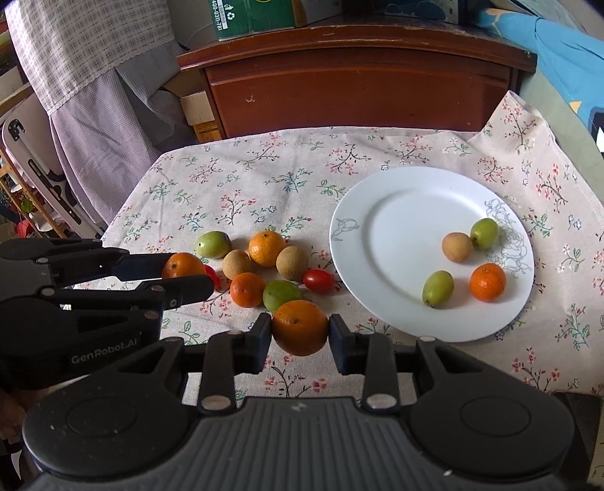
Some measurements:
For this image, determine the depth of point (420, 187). 11 inches
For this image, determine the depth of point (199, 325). 9 inches
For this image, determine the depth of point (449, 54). 10 inches
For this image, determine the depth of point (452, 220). 10 inches
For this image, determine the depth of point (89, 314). 4 inches
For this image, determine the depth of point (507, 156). 11 inches
